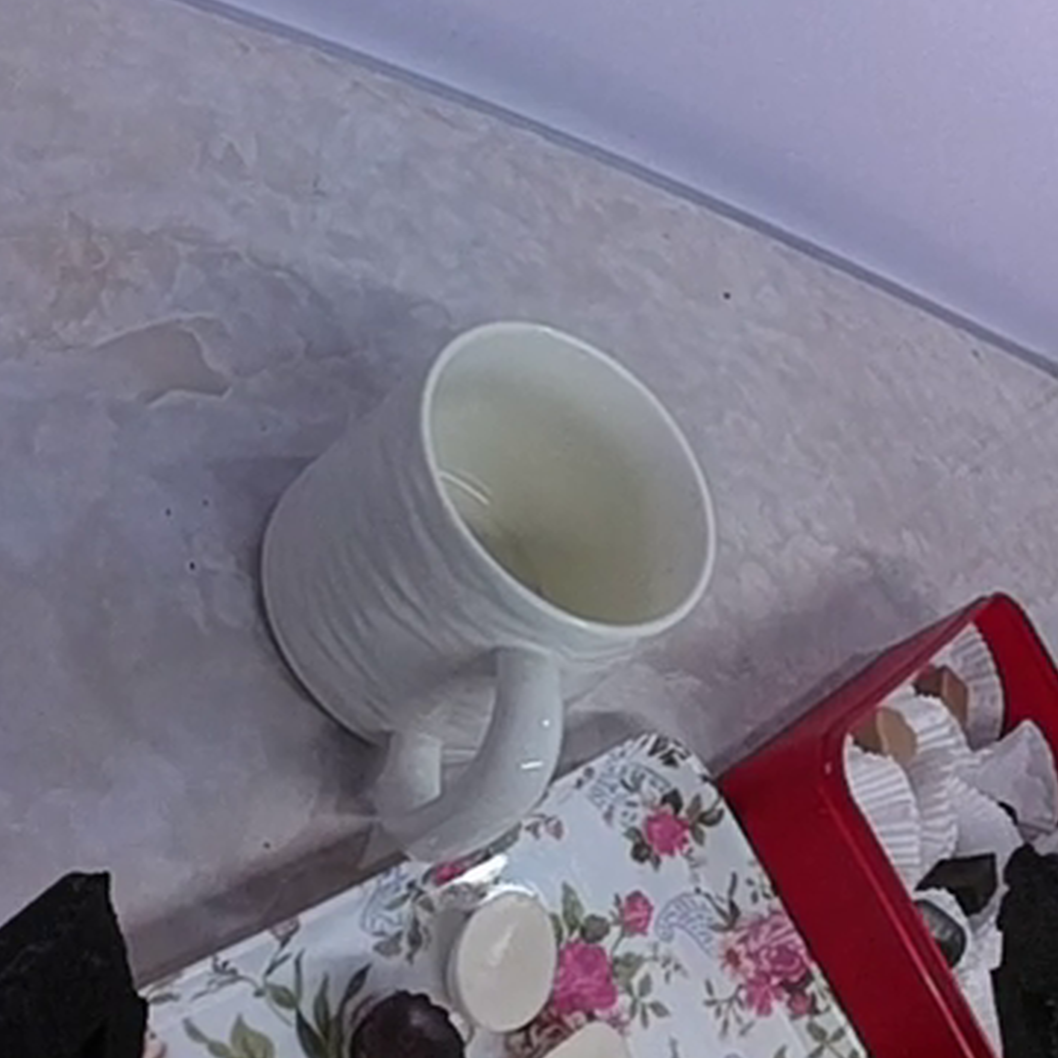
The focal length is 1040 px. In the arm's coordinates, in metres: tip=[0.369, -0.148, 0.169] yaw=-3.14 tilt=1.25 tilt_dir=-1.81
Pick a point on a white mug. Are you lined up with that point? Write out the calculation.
White mug: pixel (485, 482)
Spot straight below the gripper: (155, 1040)
Gap right in the image ≈ 0.062 m
Gap up in the image ≈ 0.165 m
Image right, in the arm's axes = (cos(yaw), sin(yaw)) = (cos(-3.14), sin(-3.14)) = (-1.000, -0.002)
Image up, in the arm's axes = (-sin(yaw), cos(yaw)) = (0.002, -1.000)
Move = gap right * image right + gap up * image up = 0.062 * (-1.000, -0.002) + 0.165 * (0.002, -1.000) = (-0.062, -0.165) m
Goal = tip + move = (0.369, -0.148) + (-0.062, -0.165) = (0.307, -0.313) m
Length of the move = sqrt((-0.062)^2 + (-0.165)^2) = 0.176 m
Lined up (within 0.02 m)? 0.176 >= 0.02, so no
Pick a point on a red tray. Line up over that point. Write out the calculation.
Red tray: pixel (830, 874)
Spot straight below the gripper: (155, 1040)
Gap right in the image ≈ 0.187 m
Gap up in the image ≈ 0.062 m
Image right, in the arm's axes = (cos(yaw), sin(yaw)) = (cos(-3.14), sin(-3.14)) = (-1.000, -0.002)
Image up, in the arm's axes = (-sin(yaw), cos(yaw)) = (0.002, -1.000)
Move = gap right * image right + gap up * image up = 0.187 * (-1.000, -0.002) + 0.062 * (0.002, -1.000) = (-0.187, -0.062) m
Goal = tip + move = (0.369, -0.148) + (-0.187, -0.062) = (0.182, -0.210) m
Length of the move = sqrt((-0.187)^2 + (-0.062)^2) = 0.197 m
Lined up to begin with (within 0.02 m)? 0.197 >= 0.02, so no
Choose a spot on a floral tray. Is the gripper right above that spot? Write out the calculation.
Floral tray: pixel (681, 948)
Spot straight below the gripper: (155, 1040)
Gap right in the image ≈ 0.156 m
Gap up in the image ≈ 0.045 m
Image right, in the arm's axes = (cos(yaw), sin(yaw)) = (cos(-3.14), sin(-3.14)) = (-1.000, -0.002)
Image up, in the arm's axes = (-sin(yaw), cos(yaw)) = (0.002, -1.000)
Move = gap right * image right + gap up * image up = 0.156 * (-1.000, -0.002) + 0.045 * (0.002, -1.000) = (-0.156, -0.045) m
Goal = tip + move = (0.369, -0.148) + (-0.156, -0.045) = (0.213, -0.193) m
Length of the move = sqrt((-0.156)^2 + (-0.045)^2) = 0.162 m
Lined up (within 0.02 m)? 0.162 >= 0.02, so no
